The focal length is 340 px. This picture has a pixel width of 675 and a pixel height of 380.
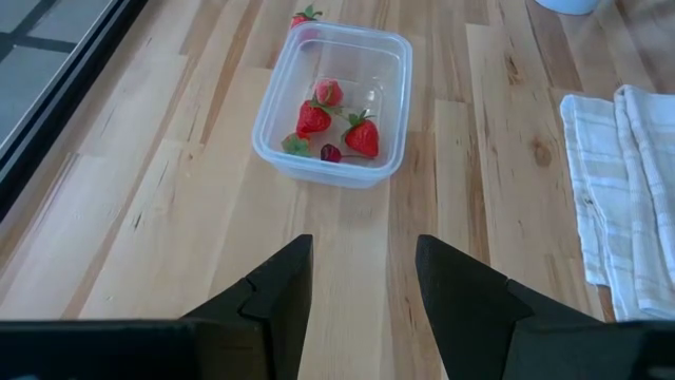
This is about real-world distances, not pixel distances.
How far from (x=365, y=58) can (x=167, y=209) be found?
26.2cm

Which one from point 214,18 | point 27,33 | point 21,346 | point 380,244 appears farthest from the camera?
point 27,33

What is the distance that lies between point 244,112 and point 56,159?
170 mm

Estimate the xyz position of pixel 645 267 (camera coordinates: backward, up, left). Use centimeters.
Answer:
(-27.9, -6.1, -25.3)

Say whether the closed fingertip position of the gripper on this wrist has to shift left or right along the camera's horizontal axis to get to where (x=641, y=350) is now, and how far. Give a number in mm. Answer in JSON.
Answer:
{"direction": "right", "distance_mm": 23}

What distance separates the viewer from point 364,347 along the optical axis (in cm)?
24.7

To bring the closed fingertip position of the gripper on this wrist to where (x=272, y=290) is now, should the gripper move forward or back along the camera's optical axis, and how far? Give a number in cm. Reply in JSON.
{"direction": "back", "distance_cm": 4.1}

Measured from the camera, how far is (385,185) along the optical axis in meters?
0.311

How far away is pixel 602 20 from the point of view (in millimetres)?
452

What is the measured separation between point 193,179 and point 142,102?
0.359 feet

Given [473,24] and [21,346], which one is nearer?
[21,346]

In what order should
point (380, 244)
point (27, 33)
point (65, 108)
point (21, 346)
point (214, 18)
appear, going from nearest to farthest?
point (21, 346)
point (380, 244)
point (65, 108)
point (214, 18)
point (27, 33)

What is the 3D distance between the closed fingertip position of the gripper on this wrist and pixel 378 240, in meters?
0.179

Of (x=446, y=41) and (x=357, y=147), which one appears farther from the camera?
(x=446, y=41)

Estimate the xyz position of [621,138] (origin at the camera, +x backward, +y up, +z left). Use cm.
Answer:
(-33.4, 5.4, -27.9)

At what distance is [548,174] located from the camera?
328 mm

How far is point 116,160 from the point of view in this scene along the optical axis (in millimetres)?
305

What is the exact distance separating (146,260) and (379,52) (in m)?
0.312

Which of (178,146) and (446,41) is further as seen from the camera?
(446,41)

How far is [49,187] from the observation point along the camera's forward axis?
0.946 ft

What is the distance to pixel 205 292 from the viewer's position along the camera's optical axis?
10.13 inches

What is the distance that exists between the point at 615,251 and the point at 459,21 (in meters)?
0.314

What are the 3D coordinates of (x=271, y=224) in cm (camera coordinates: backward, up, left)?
(-28.6, -2.6, 5.7)

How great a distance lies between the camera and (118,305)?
9.80 inches

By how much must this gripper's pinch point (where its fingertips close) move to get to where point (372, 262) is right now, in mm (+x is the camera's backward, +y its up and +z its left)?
(-167, -37, -16)

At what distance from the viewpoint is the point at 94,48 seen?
1.165 ft

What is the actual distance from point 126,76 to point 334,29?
22.3 cm
